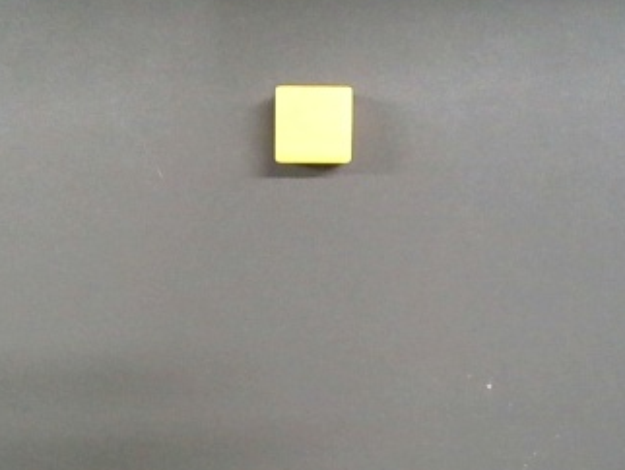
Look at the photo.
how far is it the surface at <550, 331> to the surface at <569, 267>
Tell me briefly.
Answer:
I'd say 5.0 centimeters.
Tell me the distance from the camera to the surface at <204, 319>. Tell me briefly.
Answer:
Maybe 56.2 centimeters.
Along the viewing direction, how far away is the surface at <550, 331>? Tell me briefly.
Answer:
56.5 centimeters or so.
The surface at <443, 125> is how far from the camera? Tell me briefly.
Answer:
Its depth is about 54.9 centimeters.
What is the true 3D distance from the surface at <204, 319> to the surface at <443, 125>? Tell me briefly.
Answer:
Close to 22.6 centimeters.
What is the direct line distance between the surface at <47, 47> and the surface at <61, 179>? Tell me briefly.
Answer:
The distance is about 9.4 centimeters.
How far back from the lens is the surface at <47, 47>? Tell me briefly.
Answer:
Around 54.1 centimeters.
